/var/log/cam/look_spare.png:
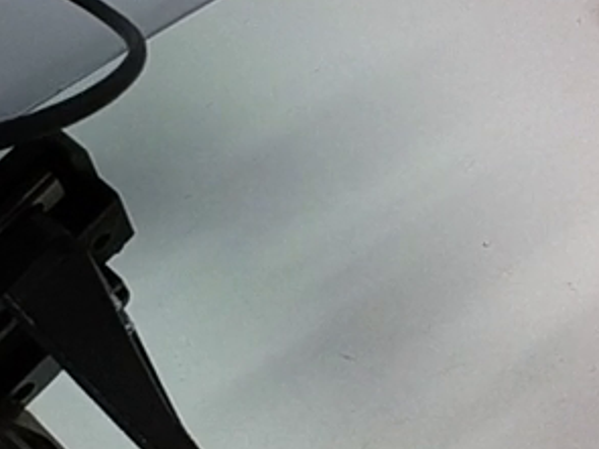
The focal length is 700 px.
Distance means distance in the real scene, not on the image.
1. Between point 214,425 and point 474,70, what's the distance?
32.8 centimeters
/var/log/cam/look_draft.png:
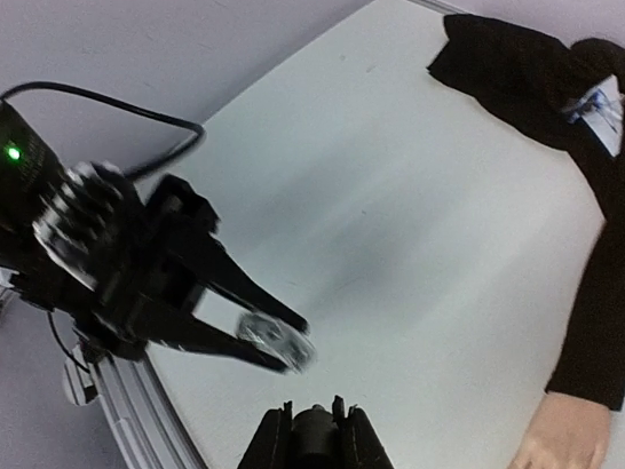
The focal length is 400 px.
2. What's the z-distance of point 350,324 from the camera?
41.2 centimeters
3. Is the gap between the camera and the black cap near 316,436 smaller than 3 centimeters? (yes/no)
No
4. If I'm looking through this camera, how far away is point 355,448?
7.3 centimeters
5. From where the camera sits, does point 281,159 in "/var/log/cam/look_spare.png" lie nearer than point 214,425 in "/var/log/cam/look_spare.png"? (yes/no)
No
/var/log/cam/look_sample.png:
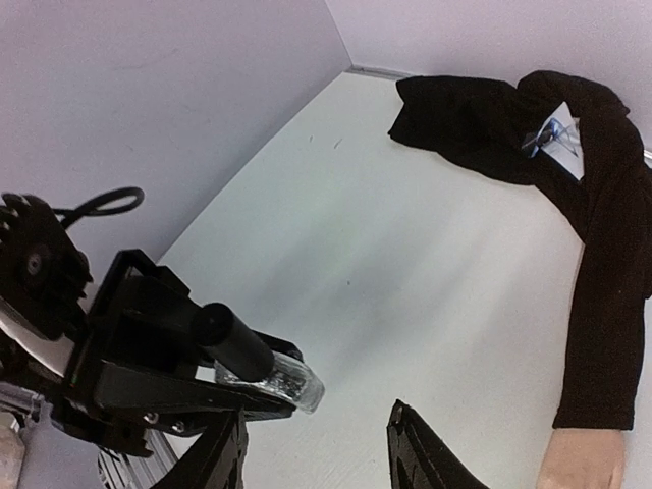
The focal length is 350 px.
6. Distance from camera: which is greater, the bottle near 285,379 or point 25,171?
Point 25,171
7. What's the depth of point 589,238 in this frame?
29.0 centimeters
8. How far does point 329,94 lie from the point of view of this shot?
67.6 centimeters
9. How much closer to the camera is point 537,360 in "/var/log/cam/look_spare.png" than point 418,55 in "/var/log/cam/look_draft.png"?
15.1 centimeters
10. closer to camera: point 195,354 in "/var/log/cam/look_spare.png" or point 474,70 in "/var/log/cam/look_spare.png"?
Point 195,354 in "/var/log/cam/look_spare.png"
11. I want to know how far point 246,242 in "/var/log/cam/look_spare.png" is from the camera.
49.1 centimeters
